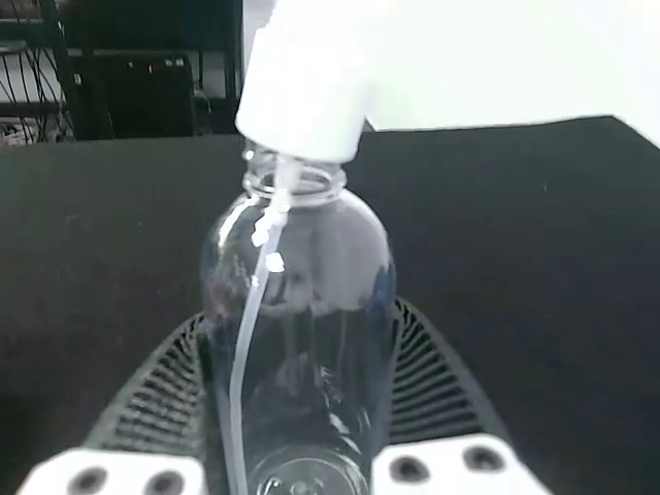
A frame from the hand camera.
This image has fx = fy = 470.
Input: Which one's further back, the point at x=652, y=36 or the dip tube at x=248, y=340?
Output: the point at x=652, y=36
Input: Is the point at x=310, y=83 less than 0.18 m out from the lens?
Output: yes
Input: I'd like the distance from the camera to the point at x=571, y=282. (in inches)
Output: 11.4 in
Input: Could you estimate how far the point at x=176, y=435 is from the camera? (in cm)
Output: 8.9 cm
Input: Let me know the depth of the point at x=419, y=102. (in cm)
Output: 83.0 cm
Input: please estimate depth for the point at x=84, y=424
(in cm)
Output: 20.0 cm
